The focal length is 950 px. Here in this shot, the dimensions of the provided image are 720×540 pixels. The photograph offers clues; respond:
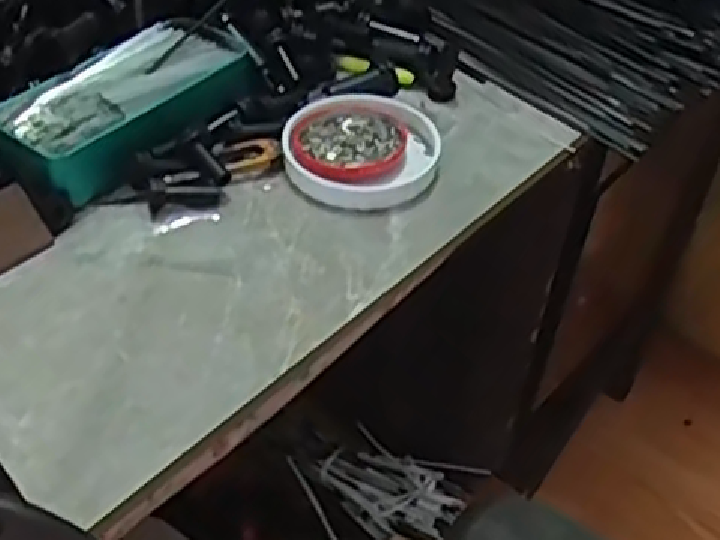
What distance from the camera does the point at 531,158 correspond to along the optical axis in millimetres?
565

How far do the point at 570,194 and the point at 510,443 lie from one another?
38.1 cm

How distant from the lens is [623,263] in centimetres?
129.3

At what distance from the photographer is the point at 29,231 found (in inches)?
19.03

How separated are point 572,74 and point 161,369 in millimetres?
344

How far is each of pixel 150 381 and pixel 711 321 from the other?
1.15m

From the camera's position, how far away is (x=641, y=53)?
62.2 centimetres

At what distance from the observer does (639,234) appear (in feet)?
4.01

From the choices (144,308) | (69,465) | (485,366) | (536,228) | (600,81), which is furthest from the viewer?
(485,366)

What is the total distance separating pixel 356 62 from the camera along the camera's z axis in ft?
2.01

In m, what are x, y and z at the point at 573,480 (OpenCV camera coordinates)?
(0.309, 0.305, 1.379)

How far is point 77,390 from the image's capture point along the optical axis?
42.3 centimetres

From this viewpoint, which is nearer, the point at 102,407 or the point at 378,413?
the point at 102,407

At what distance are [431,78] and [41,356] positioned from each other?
0.976ft

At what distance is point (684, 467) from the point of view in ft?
4.58

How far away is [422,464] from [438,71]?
709 millimetres

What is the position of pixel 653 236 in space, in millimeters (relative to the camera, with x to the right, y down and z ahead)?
(371, -43, 1210)

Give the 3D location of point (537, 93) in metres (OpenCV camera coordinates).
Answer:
(0.114, -0.113, 0.611)

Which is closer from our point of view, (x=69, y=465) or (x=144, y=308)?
(x=69, y=465)

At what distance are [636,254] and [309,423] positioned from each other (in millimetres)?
491

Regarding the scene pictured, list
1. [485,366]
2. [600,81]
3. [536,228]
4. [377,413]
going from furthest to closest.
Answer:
[377,413] > [485,366] > [536,228] > [600,81]

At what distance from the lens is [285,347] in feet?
1.48

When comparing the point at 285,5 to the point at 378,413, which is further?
the point at 378,413
